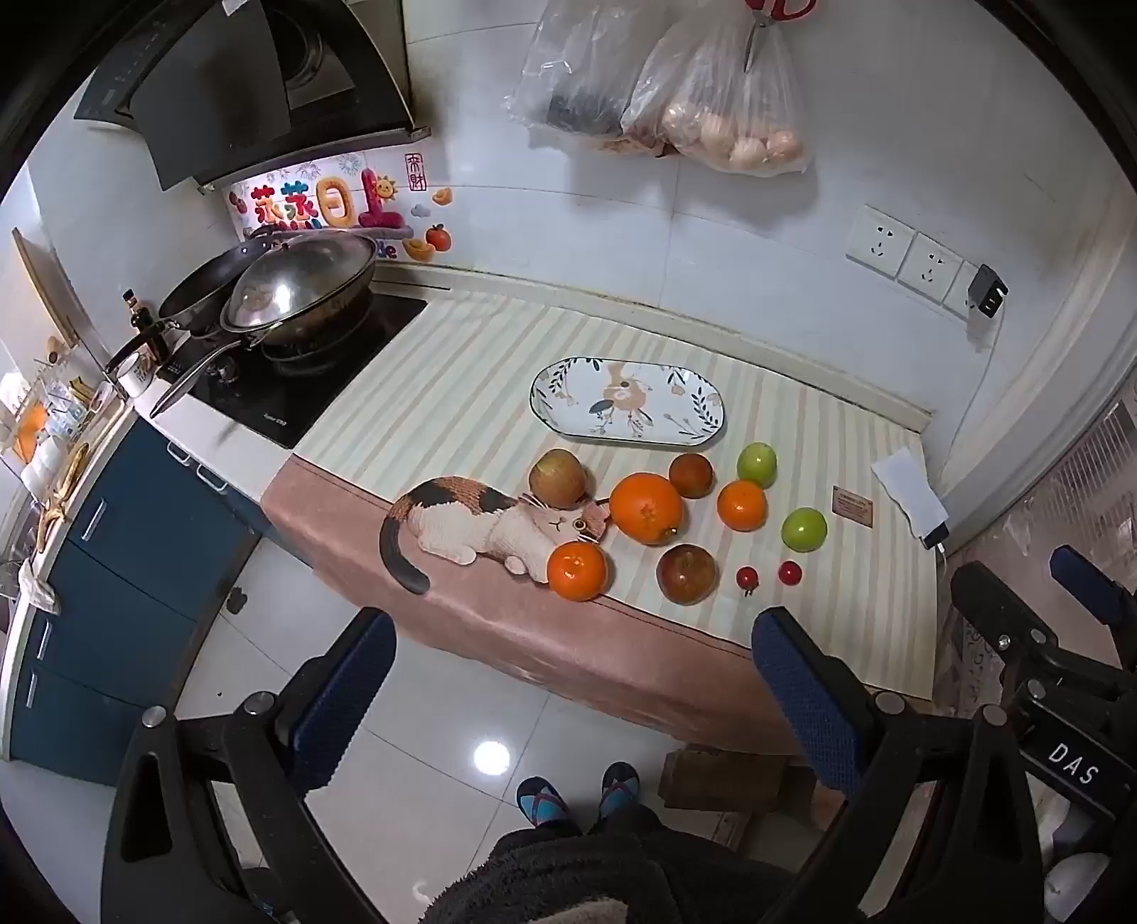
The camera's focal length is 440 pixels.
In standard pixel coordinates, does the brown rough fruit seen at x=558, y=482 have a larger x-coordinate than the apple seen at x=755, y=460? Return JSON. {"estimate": "no"}
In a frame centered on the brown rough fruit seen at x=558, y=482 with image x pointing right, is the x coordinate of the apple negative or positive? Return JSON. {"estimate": "positive"}
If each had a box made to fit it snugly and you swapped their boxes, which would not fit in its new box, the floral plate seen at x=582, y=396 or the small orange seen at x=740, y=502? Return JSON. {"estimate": "the floral plate"}
